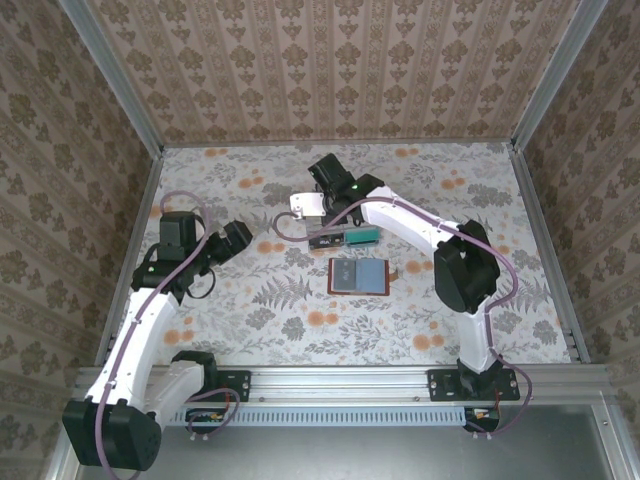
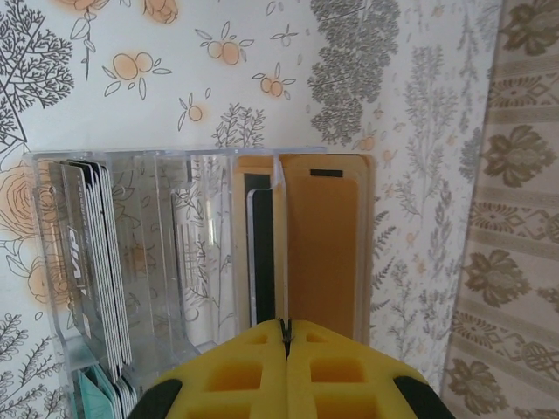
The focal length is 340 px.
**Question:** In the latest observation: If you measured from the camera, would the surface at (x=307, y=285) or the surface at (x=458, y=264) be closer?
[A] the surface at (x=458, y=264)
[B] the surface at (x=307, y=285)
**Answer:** B

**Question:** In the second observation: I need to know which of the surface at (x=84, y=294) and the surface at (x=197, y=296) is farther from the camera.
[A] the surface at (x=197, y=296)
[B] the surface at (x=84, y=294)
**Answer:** A

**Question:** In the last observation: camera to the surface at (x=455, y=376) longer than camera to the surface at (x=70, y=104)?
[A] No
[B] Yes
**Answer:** B

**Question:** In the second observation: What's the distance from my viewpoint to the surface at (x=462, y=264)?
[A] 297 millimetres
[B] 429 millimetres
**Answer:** B

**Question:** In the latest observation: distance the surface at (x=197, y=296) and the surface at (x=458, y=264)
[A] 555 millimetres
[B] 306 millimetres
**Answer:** B

